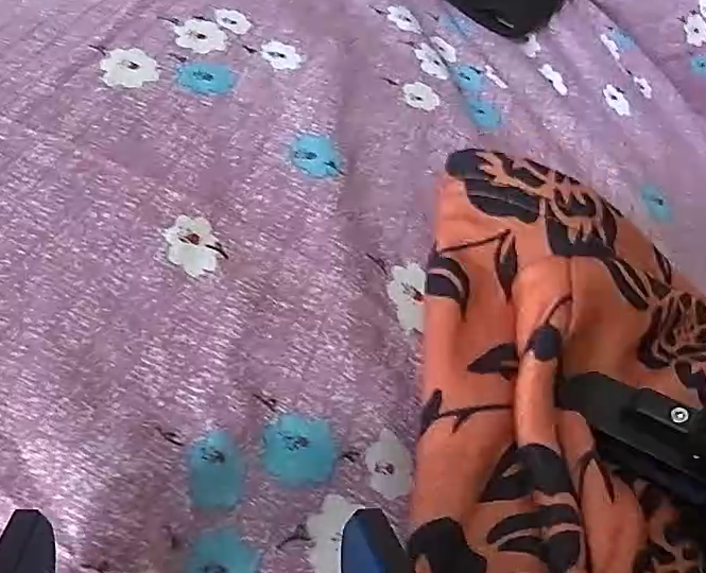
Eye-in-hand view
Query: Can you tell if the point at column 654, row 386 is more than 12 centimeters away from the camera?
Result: yes
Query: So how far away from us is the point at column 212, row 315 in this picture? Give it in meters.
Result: 0.170 meters
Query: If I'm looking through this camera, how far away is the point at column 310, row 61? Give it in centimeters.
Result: 26.3 centimeters
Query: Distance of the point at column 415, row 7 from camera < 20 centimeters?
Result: no
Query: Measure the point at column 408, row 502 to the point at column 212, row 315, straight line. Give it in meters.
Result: 0.072 meters
